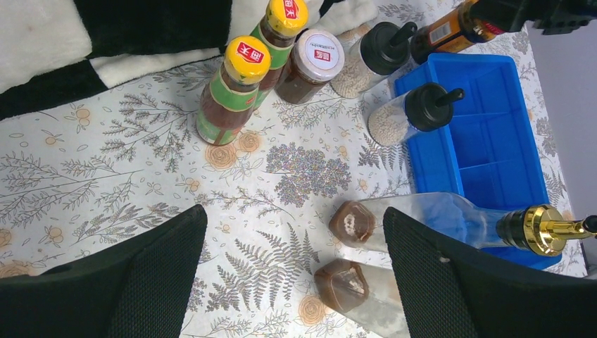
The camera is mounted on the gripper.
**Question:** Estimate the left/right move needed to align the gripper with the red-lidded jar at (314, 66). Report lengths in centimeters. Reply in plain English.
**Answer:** The arm's lateral step to align the jaws with the red-lidded jar at (314, 66) is 1.8 cm right.

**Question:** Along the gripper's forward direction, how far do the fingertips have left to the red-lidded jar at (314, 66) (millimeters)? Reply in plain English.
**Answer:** Moving straight along its axis, the tool tip reaches the level of the red-lidded jar at (314, 66) after 232 mm.

